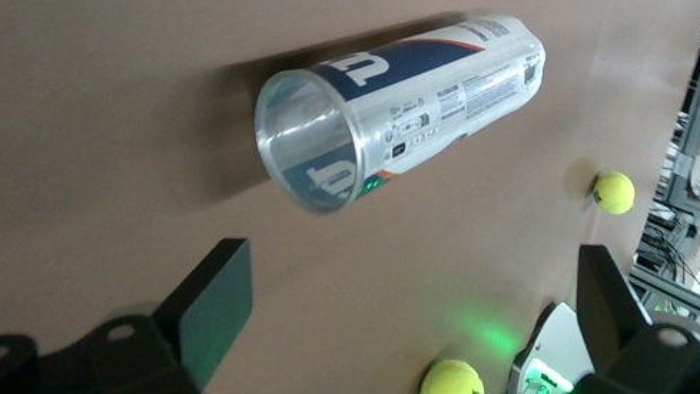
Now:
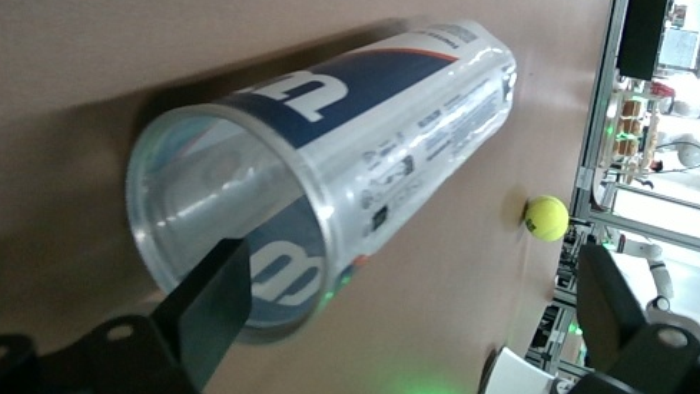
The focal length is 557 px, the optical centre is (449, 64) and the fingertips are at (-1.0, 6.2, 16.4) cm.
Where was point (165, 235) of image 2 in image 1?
[275, 143]
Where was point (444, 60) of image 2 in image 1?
[471, 50]
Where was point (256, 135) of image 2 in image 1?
[325, 91]
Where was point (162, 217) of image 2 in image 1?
[274, 132]
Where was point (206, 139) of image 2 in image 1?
[304, 90]
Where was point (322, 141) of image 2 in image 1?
[363, 98]
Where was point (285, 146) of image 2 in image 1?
[340, 99]
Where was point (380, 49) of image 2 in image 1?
[423, 39]
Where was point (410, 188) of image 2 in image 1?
[425, 135]
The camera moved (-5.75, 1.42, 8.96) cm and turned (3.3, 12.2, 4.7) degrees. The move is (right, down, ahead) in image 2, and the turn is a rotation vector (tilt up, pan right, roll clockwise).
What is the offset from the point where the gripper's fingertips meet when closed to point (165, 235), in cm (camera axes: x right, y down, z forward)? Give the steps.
In image 1: (275, 143)
Lens distortion: small
With the camera's turn undone = (275, 143) rotated by (-3.3, -12.2, -4.7) degrees = (140, 206)
Shift in y = 206 - 235 = -29 px
Pixels from centre = 206 - 64 = 142 px
Depth = (focal length * move down - pixels from centre * move ahead) / shift = (557 * 1.42 - 142 * 8.96) / (-29) = (790.94 - 1272.32) / (-29) = -481.38 / (-29) = 16.6 cm
Right of the camera = (x - centre x) * depth / focal length = (165 - 449) * 16.6 / 557 = -8.5 cm
Down from the camera = (y - centre y) * depth / focal length = (235 - 64) * 16.6 / 557 = 5.1 cm
From the fingertips = (right, down, depth) - fingertips = (-8.5, 5.1, 16.6) - (-1.0, 6.2, 16.4) = (-7.5, -1.1, 0.2) cm
Would the fingertips close on that exact spot? no
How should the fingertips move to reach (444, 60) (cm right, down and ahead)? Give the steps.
In image 1: (471, 50)
Lens distortion: small
With the camera's turn undone = (471, 50) rotated by (-3.3, -12.2, -4.7) degrees = (352, 85)
Shift in x = 352 - 444 = -92 px
Pixels from centre = 352 - 449 = -97 px
Depth = (focal length * move right - pixels from centre * move ahead) / shift = (557 * (-5.75) - (-97) * 8.96) / (-92) = (-3202.75 - (-869.12)) / (-92) = -2333.63 / (-92) = 25.4 cm
Right of the camera = (x - centre x) * depth / focal length = (444 - 449) * 25.4 / 557 = -0.2 cm
Down from the camera = (y - centre y) * depth / focal length = (60 - 64) * 25.4 / 557 = -0.2 cm
From the fingertips = (right, down, depth) - fingertips = (-0.2, -0.2, 25.4) - (-1.0, 6.2, 16.4) = (0.8, -6.4, 9.0) cm
Would the fingertips close on that exact spot? no
